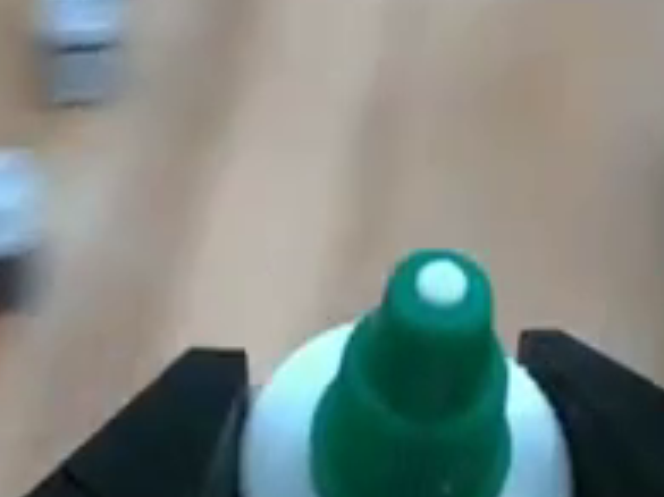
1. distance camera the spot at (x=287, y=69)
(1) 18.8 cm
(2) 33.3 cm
2
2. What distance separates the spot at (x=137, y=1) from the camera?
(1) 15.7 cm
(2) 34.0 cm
2
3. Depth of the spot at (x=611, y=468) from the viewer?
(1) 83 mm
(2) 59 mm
1
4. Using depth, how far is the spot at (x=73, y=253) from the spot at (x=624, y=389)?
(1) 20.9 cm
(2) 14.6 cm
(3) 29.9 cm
1
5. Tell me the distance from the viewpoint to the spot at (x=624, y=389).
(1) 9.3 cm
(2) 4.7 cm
1
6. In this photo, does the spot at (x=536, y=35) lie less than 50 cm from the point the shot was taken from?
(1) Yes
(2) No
1
